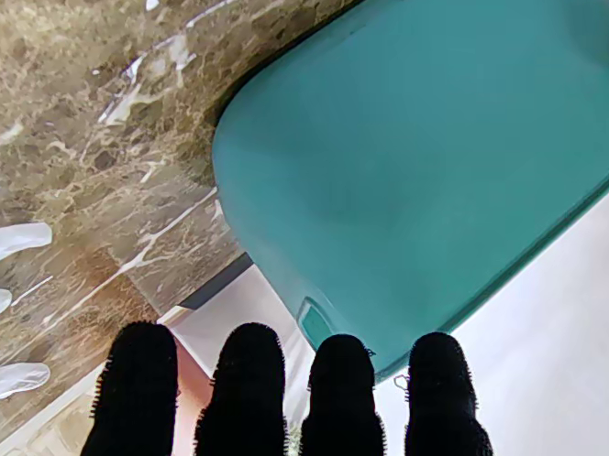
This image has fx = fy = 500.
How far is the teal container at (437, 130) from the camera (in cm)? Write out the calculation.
Actual size: about 13.9 cm
Edges: (339, 18), (544, 247)
Apparent size = sqrt((544 - 339)^2 + (247 - 18)^2) = 307 px
Depth = focal length * actual size / apparent size = 500 * 13.9 / 307 = 22.6 cm
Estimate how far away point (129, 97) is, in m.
0.186
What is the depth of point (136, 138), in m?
0.211
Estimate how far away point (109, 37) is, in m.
0.157
